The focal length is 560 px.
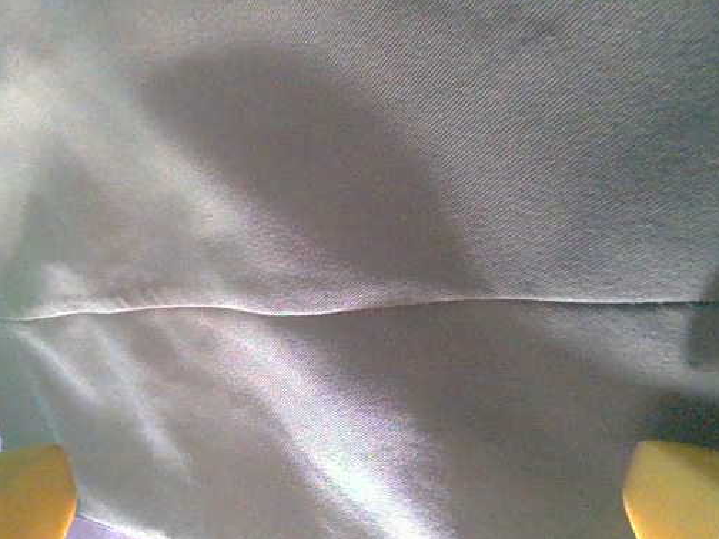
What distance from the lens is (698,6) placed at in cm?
7.4

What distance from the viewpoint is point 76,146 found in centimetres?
17.1

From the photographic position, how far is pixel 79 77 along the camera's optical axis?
156 mm

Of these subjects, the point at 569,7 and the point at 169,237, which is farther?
the point at 169,237

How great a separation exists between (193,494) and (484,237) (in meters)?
0.17

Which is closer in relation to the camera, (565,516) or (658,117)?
(658,117)

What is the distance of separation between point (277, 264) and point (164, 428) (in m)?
0.11

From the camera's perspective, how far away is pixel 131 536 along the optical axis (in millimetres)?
283

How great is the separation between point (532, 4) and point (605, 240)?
0.04 metres

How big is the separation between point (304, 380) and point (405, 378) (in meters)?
0.03

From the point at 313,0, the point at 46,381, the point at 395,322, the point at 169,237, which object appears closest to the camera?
the point at 313,0

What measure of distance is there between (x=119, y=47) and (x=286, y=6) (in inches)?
2.29

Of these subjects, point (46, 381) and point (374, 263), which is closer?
point (374, 263)

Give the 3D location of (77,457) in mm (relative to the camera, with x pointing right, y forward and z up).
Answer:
(-146, 283, -97)

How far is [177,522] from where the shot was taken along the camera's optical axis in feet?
0.79

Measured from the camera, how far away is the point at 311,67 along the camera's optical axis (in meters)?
0.11

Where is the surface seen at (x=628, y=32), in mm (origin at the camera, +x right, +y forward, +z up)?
(38, 80, 34)

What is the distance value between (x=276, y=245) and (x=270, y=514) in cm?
10.6

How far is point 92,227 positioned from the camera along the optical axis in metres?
0.18

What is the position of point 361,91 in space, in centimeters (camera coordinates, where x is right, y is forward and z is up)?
(0.0, 10.7, 3.4)

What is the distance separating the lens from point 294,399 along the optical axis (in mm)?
157

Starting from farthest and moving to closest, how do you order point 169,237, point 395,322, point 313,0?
point 169,237 → point 395,322 → point 313,0

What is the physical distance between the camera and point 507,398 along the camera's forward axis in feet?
0.38
